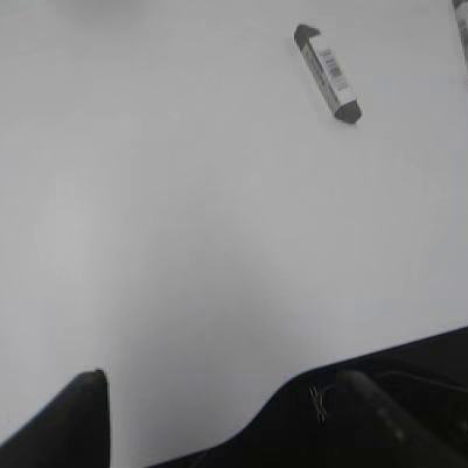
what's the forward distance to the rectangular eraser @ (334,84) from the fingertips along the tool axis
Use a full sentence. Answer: In the gripper's forward direction, the gap from the tips to the rectangular eraser @ (334,84) measures 24.4 centimeters.
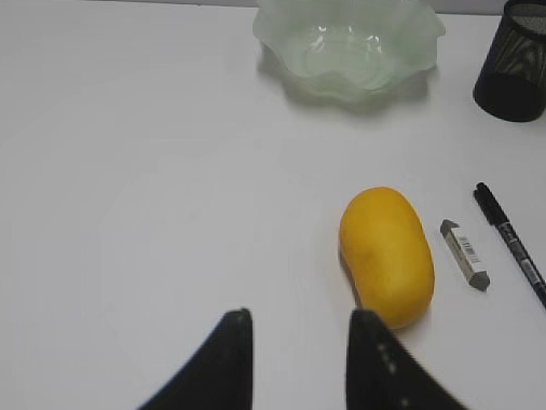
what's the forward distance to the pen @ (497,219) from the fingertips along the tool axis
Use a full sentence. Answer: In the gripper's forward direction, the gap from the tips to the pen @ (497,219) measures 33.0 centimeters.
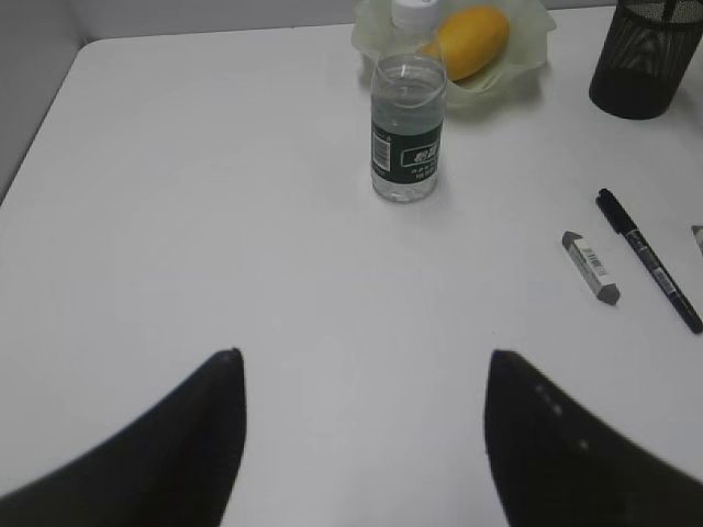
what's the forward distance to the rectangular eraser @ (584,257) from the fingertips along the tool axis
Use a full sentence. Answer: In the gripper's forward direction, the gap from the tips to the rectangular eraser @ (584,257) measures 28.2 centimeters.
